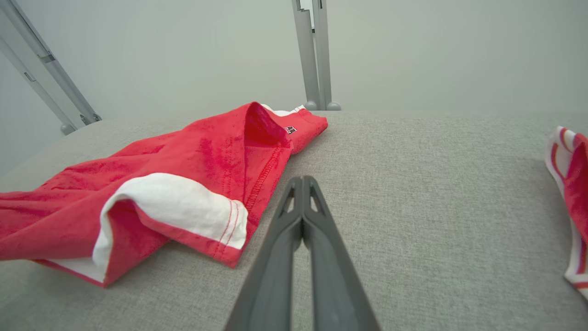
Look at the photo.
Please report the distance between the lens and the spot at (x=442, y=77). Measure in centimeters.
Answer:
~51.7cm
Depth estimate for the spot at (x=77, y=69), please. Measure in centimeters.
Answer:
~84.9cm
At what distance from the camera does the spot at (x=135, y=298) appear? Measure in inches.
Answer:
~6.5in
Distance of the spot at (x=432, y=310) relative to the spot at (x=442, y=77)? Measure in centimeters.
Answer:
~54.7cm
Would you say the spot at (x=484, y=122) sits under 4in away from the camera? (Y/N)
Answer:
N
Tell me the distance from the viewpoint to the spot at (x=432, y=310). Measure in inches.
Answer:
~5.1in
